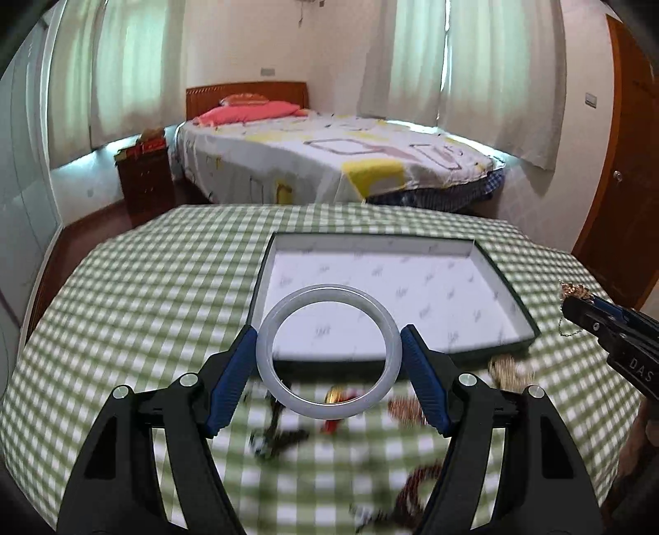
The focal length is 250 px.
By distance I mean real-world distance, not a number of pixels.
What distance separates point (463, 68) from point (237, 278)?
1894 millimetres

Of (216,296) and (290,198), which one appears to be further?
(290,198)

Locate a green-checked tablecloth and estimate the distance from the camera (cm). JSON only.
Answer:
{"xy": [165, 296], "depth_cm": 28.9}

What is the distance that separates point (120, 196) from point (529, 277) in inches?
106.56

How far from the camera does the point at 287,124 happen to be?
1341 millimetres

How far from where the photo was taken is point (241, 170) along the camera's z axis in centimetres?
88.4

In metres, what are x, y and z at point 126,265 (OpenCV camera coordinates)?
(-0.354, -0.001, 0.337)

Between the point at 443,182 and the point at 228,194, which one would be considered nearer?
the point at 443,182

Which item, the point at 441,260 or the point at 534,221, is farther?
the point at 534,221

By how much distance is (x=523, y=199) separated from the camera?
132.0cm

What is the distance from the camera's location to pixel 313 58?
2.141 metres

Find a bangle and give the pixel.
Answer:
[328, 351]

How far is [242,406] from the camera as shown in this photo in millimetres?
192

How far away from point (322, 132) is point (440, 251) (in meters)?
0.877

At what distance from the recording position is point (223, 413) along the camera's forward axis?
6.5cm

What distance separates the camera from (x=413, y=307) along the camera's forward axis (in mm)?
300

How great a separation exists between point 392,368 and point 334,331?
160mm

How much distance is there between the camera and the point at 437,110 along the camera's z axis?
1.516 m

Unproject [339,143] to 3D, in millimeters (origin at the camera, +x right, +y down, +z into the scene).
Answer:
(33, -422, 803)
